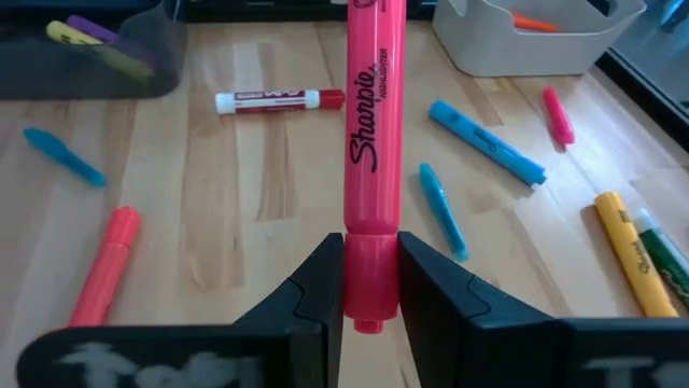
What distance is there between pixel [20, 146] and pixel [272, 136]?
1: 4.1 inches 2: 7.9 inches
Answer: 2: 7.9 inches
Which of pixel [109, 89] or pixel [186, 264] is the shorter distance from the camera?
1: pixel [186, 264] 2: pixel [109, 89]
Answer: 1: pixel [186, 264]
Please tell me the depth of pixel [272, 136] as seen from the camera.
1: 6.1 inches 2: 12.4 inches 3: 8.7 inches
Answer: 2: 12.4 inches
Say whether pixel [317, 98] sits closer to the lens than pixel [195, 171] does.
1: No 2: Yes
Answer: 1: No
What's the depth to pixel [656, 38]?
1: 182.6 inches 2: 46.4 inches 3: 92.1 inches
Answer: 3: 92.1 inches
